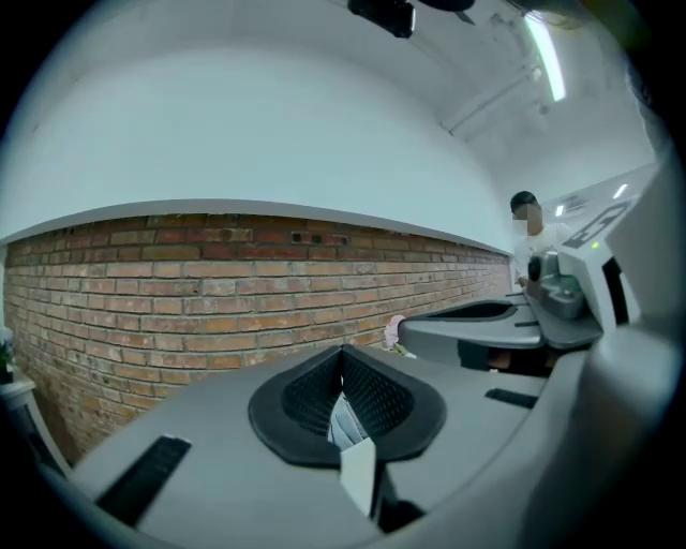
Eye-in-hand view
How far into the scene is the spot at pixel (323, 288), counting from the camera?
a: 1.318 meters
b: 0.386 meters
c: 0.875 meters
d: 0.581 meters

d

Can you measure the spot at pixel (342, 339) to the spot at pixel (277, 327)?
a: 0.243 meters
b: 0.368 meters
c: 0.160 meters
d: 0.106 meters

a

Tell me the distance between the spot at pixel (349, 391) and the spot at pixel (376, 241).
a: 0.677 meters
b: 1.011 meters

a

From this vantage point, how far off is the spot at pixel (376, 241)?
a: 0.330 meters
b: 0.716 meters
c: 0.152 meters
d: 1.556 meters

b

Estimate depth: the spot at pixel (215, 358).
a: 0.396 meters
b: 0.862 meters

a

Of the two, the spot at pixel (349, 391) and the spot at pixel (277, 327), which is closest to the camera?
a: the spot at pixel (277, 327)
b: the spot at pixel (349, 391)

b

